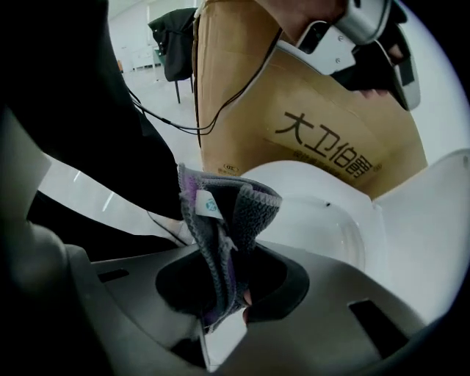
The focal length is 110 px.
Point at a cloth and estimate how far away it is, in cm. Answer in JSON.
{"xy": [224, 247], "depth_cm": 7.0}
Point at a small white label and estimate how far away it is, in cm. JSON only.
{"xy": [206, 205], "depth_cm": 7.4}
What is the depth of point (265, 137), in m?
0.290
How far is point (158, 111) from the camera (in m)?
1.285
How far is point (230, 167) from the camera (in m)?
0.436
